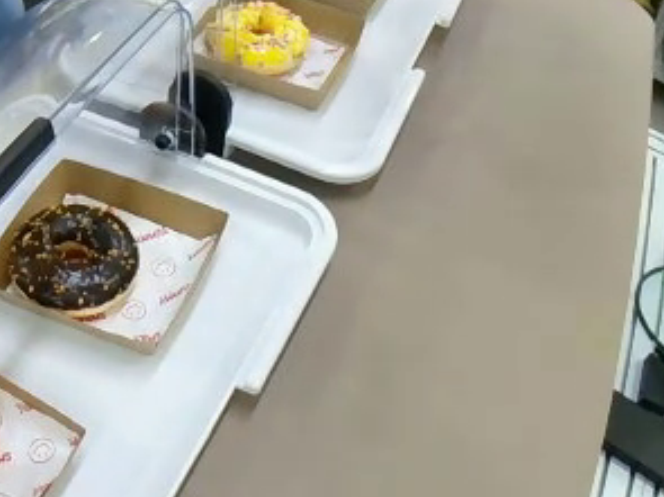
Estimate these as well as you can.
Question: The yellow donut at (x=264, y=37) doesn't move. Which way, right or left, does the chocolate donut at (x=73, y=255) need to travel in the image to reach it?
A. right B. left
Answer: A

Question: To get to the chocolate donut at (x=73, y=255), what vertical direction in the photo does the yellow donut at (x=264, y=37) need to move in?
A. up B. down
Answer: B

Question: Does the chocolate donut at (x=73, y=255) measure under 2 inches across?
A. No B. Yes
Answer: A

